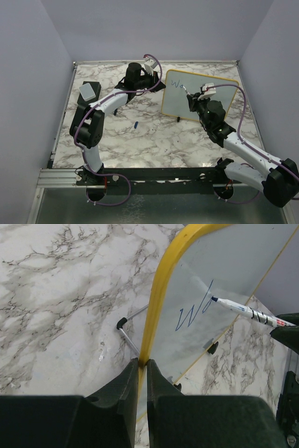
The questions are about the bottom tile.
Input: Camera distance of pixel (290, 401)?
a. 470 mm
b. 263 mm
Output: a.
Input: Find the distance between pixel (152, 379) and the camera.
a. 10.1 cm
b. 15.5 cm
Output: a.
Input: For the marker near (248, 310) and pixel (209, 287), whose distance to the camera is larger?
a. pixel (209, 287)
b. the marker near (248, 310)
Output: b.
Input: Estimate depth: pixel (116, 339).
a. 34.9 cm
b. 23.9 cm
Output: a.
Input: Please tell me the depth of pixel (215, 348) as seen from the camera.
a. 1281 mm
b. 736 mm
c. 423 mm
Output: c.
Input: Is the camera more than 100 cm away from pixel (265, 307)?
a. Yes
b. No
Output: b.
